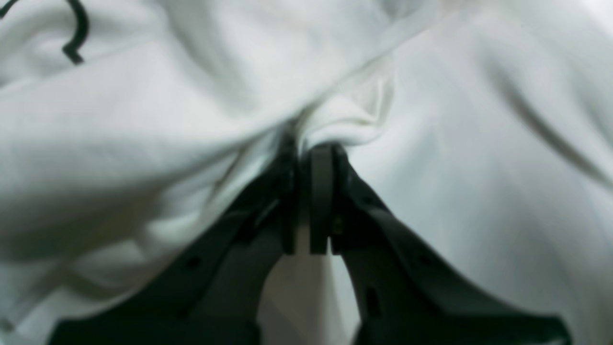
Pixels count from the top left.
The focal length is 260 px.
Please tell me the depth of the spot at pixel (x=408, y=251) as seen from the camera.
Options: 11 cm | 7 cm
7 cm
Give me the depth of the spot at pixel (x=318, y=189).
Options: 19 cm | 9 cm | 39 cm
9 cm
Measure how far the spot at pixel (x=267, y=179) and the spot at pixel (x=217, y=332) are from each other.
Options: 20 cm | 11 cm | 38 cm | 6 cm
6 cm
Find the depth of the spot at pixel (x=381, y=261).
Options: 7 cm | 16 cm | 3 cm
7 cm
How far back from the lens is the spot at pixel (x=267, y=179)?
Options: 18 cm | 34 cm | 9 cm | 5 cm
9 cm
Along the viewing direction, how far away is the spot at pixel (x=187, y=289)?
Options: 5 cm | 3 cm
5 cm
